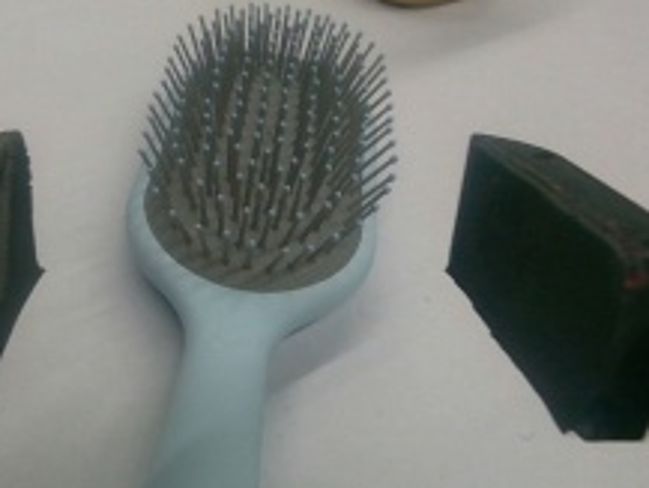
* **camera-to-surface at (530, 67) distance:** 30 centimeters
* **camera-to-surface at (339, 444) distance:** 16 centimeters
* **camera-to-surface at (76, 133) distance:** 21 centimeters
* **camera-to-surface at (488, 115) distance:** 27 centimeters
